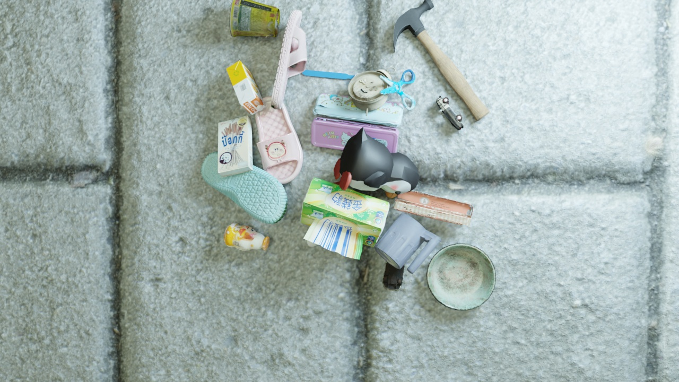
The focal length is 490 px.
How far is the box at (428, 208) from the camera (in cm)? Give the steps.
Edges: (395, 198), (471, 215)
True size across the view ~ 18.3 cm
Size in the image = sqrt((471 - 395)**2 + (215 - 198)**2) = 78 px
Depth = focal length * true size / size in the image = 490 * 18.3 / 78 = 115.0 cm
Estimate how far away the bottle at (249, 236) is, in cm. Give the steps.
Edges: (224, 233), (269, 244)
True size across the view ~ 11.5 cm
Size in the image = sqrt((269 - 224)**2 + (244 - 233)**2) = 46 px
Depth = focal length * true size / size in the image = 490 * 11.5 / 46 = 122.5 cm
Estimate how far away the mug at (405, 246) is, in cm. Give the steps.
Edges: (420, 223), (388, 263)
True size across the view ~ 11.8 cm
Size in the image = sqrt((420 - 388)**2 + (263 - 223)**2) = 51 px
Depth = focal length * true size / size in the image = 490 * 11.8 / 51 = 113.4 cm
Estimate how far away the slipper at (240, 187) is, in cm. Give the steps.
Edges: (206, 156), (284, 213)
True size across the view ~ 24.1 cm
Size in the image = sqrt((284 - 206)**2 + (213 - 156)**2) = 97 px
Depth = focal length * true size / size in the image = 490 * 24.1 / 97 = 121.7 cm
